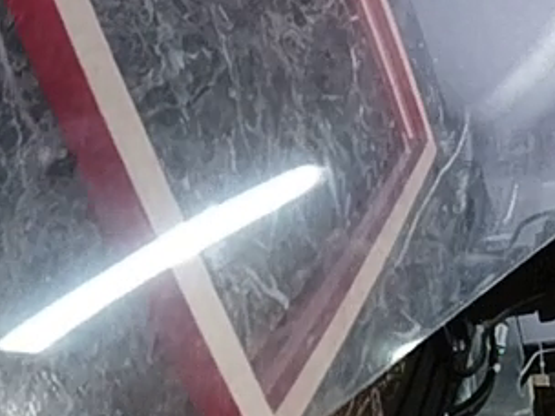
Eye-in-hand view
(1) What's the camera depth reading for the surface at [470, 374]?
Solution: 20.5 in
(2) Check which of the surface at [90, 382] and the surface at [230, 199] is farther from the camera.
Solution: The surface at [230, 199]
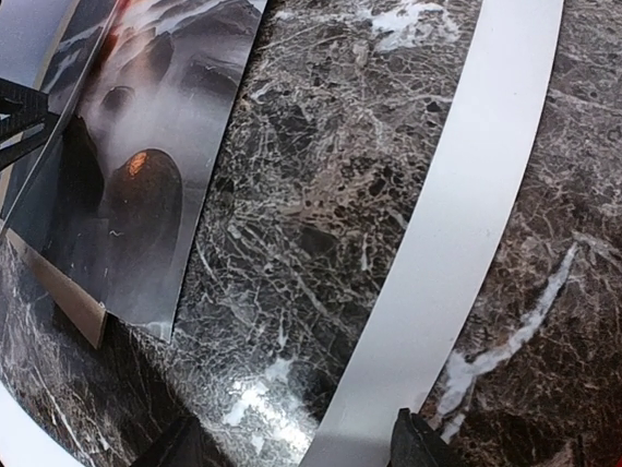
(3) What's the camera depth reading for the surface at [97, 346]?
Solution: 6.4 in
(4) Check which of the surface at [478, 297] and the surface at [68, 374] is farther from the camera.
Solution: The surface at [68, 374]
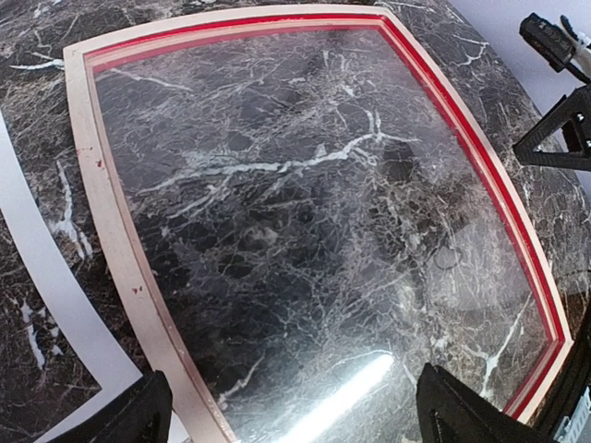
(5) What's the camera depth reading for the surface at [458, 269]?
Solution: 9.0 in
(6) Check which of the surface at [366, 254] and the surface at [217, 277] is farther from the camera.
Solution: The surface at [366, 254]
